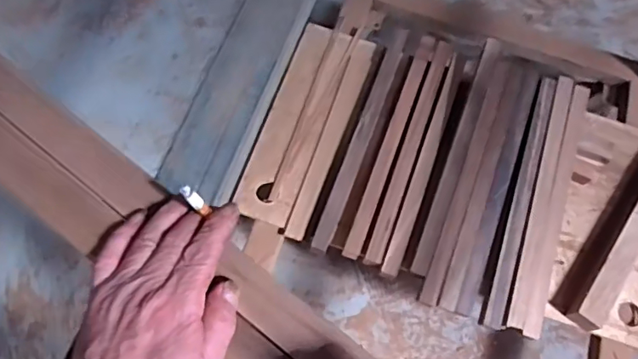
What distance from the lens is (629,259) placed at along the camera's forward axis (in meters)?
0.911

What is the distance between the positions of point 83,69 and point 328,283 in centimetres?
80.9

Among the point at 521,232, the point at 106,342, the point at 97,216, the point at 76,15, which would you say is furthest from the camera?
the point at 76,15

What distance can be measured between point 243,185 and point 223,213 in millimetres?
626

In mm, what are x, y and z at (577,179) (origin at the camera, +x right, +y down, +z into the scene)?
(483, -1, 982)

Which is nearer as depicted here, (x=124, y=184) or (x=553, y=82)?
(x=124, y=184)

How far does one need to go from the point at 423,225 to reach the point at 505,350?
37.1 centimetres

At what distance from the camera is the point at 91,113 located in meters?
1.341

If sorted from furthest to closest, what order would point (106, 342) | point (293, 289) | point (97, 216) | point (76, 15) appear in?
point (76, 15)
point (293, 289)
point (97, 216)
point (106, 342)

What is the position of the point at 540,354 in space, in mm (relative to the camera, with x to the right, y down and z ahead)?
(458, 361, 1085)

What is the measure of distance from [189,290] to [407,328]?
33.48 inches

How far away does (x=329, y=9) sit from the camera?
50.98 inches

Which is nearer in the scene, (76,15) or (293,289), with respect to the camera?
(293,289)

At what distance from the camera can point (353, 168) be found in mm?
979

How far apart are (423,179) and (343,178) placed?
146mm

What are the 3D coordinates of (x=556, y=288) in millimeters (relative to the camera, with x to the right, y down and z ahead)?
(424, 195, 938)

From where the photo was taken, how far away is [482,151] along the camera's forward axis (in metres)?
0.949

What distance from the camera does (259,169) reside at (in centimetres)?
98.5

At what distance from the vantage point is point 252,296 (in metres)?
0.357

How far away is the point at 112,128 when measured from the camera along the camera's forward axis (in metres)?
1.365

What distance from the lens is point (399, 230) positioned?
922 mm

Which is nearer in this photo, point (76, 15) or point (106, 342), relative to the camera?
point (106, 342)

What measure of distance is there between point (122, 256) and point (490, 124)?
2.550 ft
